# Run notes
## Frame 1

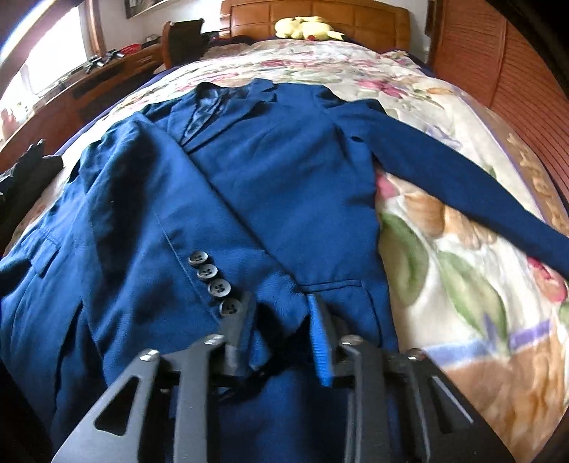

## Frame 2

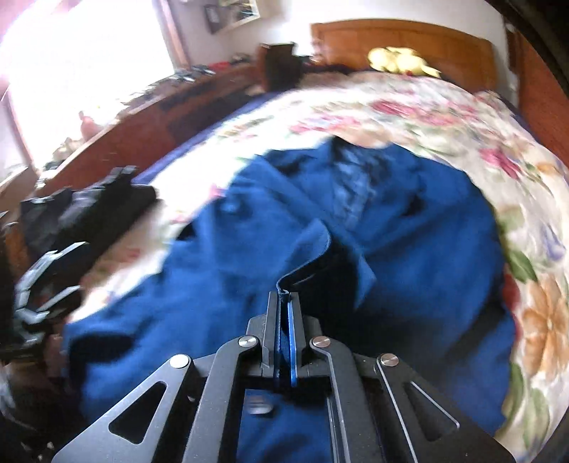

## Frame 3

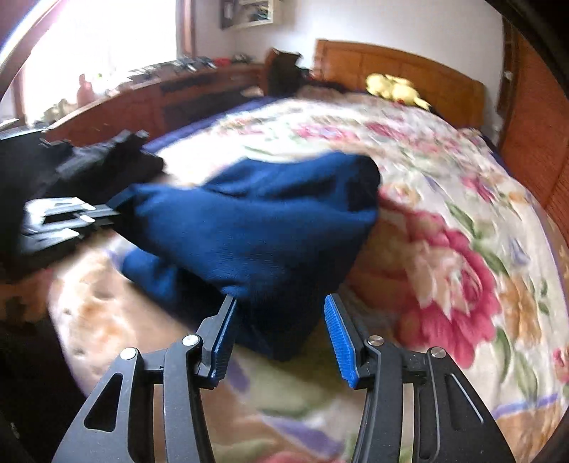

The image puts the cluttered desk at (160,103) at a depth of 851 mm.
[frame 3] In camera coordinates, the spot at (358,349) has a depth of 70 mm.
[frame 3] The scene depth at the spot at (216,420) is 123 mm.
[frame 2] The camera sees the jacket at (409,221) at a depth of 189 mm.
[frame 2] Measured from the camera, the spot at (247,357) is 72 mm away.
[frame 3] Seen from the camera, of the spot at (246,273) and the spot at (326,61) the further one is the spot at (326,61).
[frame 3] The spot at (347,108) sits 826 mm from the camera.
